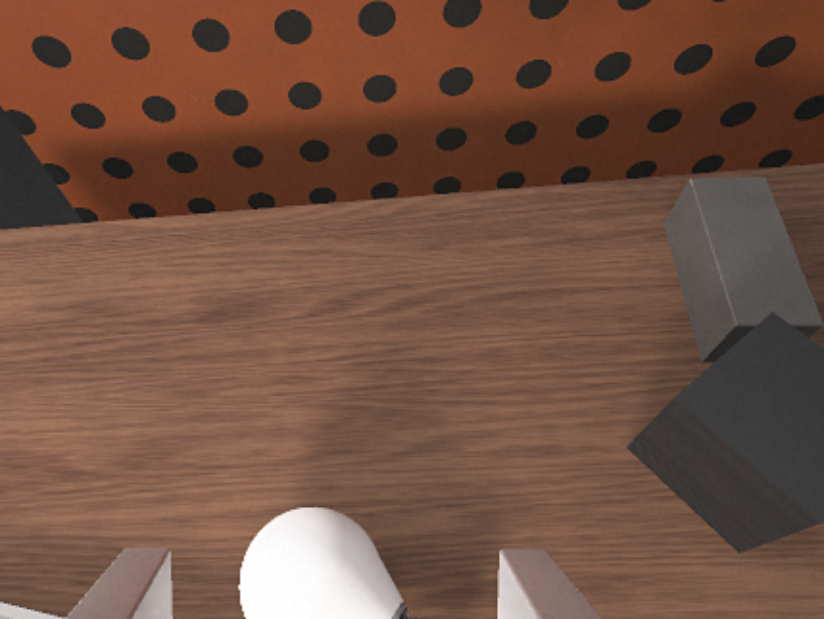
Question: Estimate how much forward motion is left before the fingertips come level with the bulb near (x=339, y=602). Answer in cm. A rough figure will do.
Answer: 8 cm

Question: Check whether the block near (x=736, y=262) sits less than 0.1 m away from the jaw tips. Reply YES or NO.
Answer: NO

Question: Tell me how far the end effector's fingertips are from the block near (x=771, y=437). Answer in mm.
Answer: 176 mm

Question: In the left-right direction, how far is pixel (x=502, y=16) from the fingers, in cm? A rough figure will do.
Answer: 11 cm to the right

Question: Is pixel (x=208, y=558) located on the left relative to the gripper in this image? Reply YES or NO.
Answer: YES

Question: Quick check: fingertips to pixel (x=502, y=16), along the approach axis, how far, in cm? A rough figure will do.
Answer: 31 cm

